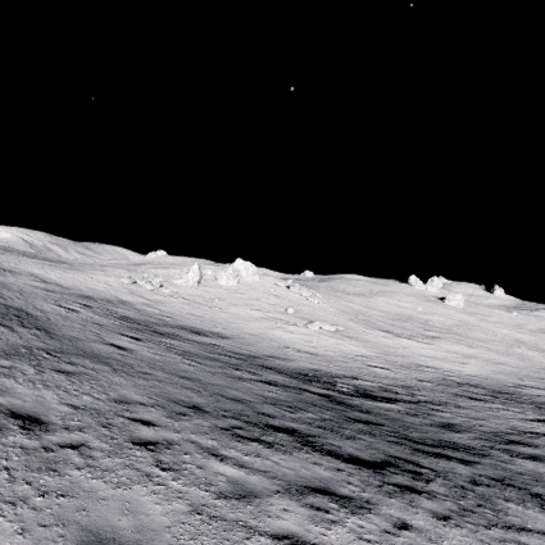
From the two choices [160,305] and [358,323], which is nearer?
[160,305]

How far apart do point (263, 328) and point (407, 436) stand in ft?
66.2

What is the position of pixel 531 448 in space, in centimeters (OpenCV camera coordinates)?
(906, 622, 1571)

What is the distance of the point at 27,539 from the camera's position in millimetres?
4661

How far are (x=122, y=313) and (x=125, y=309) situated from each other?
1.94 meters

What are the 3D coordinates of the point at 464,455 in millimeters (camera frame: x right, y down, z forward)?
(5626, 5450, 13005)

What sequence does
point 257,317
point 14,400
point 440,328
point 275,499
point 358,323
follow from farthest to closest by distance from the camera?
point 440,328
point 358,323
point 257,317
point 14,400
point 275,499

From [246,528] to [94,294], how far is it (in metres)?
26.5

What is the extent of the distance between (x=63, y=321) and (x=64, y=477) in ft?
43.0

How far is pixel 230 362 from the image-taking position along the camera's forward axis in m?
19.0

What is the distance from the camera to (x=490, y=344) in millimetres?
51053

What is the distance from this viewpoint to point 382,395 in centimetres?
2006

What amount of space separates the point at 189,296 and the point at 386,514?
31924 mm

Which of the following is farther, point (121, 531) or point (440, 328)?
point (440, 328)

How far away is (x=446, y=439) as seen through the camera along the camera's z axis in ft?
48.0

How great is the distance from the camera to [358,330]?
40.3 m

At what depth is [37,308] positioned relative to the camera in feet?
61.4

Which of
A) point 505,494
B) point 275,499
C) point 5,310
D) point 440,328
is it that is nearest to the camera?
point 275,499

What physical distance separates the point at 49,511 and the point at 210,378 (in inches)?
370

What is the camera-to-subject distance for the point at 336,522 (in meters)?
6.97

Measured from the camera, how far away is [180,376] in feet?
44.8

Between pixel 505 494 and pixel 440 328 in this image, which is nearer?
pixel 505 494

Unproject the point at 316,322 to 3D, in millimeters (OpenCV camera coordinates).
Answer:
(3695, 4488, 37367)
